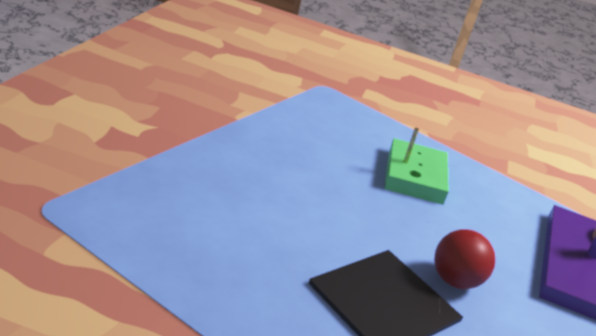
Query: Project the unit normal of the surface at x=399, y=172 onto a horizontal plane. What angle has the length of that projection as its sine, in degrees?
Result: approximately 1 deg
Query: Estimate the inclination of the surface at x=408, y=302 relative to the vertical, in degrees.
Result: approximately 90 deg
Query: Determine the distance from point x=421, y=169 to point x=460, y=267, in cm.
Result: approximately 14.5 cm
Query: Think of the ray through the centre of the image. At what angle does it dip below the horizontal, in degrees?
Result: approximately 32 deg
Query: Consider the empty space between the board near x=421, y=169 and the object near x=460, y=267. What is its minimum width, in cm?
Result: approximately 7.8 cm
